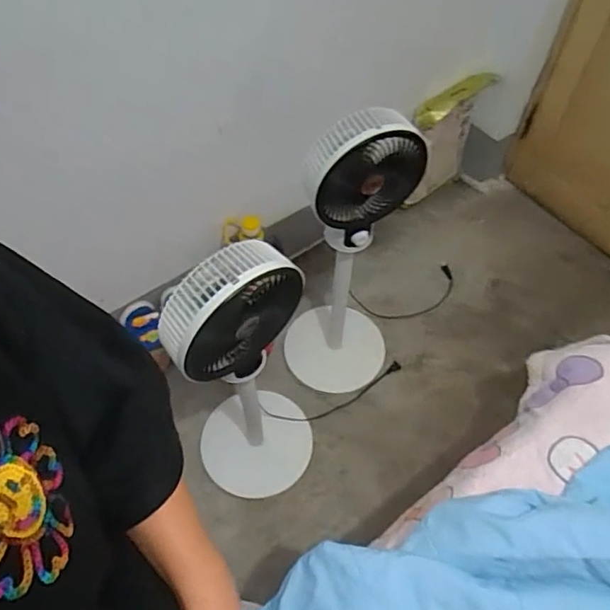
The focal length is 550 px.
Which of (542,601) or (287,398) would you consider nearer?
(542,601)

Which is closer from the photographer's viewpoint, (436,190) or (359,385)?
(359,385)

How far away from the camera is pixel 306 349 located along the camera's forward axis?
1.624 meters

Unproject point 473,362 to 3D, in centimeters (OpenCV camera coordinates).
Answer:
(49.9, 17.0, 164.4)

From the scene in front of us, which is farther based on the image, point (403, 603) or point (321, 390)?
point (321, 390)

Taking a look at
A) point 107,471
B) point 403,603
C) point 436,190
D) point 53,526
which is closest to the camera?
point 53,526

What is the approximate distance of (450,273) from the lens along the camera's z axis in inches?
72.00

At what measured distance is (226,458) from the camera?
4.678 ft

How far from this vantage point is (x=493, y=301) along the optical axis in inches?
69.53

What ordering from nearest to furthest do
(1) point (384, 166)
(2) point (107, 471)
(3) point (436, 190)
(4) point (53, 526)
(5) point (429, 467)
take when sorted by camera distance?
(4) point (53, 526) < (2) point (107, 471) < (1) point (384, 166) < (5) point (429, 467) < (3) point (436, 190)

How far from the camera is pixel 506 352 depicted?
164.3cm

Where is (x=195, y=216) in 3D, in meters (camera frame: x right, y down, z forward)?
(-0.311, -0.250, 1.567)

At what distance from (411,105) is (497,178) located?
56.3cm

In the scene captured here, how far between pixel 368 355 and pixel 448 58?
85.8cm

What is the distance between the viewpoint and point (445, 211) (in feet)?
6.565

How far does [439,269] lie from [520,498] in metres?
1.103

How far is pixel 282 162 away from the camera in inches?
53.09

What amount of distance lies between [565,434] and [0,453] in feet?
3.019

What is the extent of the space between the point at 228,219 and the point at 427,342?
0.703 m

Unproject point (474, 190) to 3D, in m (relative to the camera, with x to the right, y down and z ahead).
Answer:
(0.637, -0.433, 2.098)

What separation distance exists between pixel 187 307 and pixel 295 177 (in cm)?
70.6

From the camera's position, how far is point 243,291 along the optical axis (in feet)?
2.522

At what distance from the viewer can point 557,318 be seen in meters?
1.690
